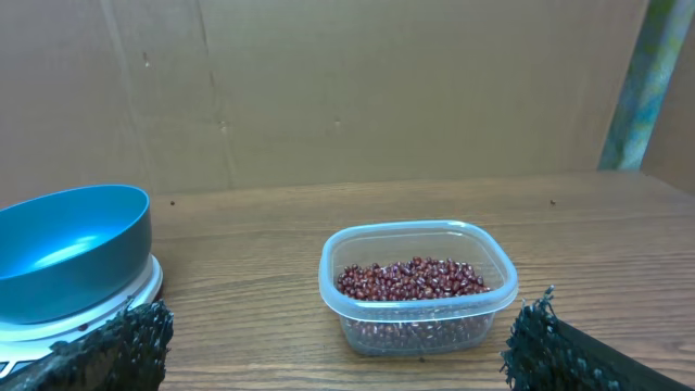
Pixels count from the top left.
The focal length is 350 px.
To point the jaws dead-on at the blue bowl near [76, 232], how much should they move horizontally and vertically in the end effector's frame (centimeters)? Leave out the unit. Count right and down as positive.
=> (-30.9, 13.6)
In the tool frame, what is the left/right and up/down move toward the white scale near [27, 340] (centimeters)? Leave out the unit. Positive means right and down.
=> (-27.2, 16.8)
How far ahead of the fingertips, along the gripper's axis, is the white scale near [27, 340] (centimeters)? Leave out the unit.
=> 14.7
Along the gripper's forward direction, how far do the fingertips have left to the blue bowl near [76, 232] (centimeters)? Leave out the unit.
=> 27.1
